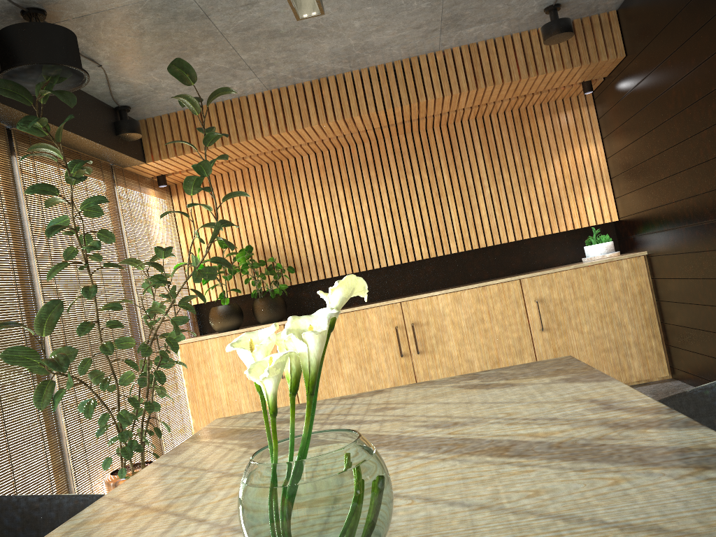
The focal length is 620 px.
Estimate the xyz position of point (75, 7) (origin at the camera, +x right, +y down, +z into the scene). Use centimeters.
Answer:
(-175, -162, 384)

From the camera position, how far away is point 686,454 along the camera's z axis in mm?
1417

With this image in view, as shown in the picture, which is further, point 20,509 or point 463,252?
point 463,252

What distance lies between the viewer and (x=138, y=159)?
5.94 m

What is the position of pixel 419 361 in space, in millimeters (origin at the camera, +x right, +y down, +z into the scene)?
(630, 943, 6313)

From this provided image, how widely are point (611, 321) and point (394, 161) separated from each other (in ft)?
9.35

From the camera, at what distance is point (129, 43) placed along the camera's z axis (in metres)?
4.45

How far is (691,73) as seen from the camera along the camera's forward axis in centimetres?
452

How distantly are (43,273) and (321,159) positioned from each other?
3411mm

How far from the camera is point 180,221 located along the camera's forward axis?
7222mm

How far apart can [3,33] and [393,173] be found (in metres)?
4.18

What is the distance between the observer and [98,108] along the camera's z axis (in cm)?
535

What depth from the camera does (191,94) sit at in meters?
5.68

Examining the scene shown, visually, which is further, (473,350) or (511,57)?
(473,350)

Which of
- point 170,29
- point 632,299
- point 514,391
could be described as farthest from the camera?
point 632,299

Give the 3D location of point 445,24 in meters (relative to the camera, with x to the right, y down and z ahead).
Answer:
(0.74, -2.06, 5.22)

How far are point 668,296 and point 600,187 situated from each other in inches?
59.6

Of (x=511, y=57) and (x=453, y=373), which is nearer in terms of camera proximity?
(x=511, y=57)

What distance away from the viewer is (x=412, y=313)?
633 centimetres

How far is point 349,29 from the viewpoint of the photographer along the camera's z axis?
494 centimetres

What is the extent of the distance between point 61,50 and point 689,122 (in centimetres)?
440

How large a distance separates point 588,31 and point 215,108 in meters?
3.57

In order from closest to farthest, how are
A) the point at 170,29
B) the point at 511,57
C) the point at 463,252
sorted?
the point at 170,29 → the point at 511,57 → the point at 463,252
